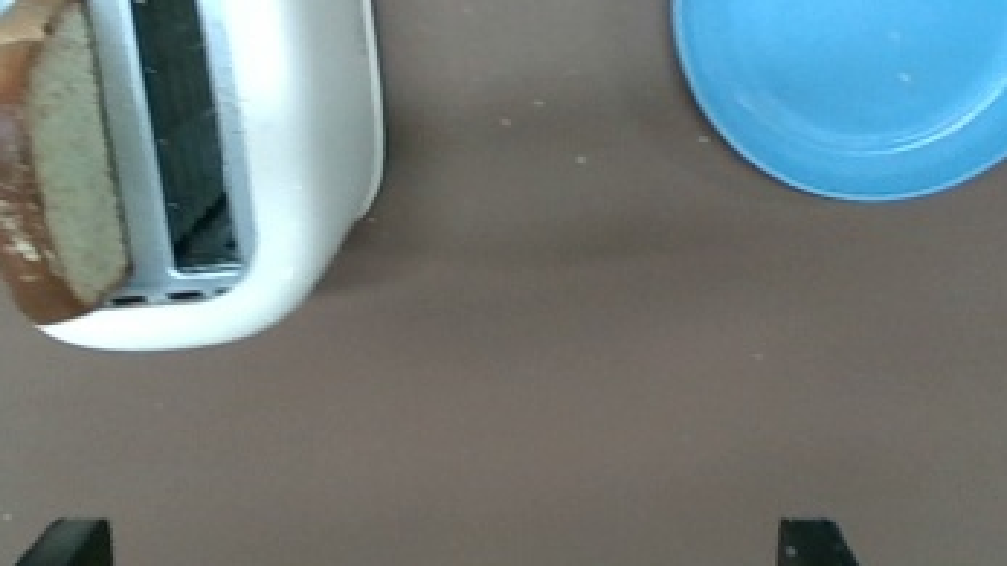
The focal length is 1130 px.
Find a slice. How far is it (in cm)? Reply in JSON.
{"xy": [36, 146], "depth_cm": 34.9}
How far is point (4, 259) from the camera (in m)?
0.350
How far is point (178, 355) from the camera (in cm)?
60.4
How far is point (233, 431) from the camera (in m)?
0.613
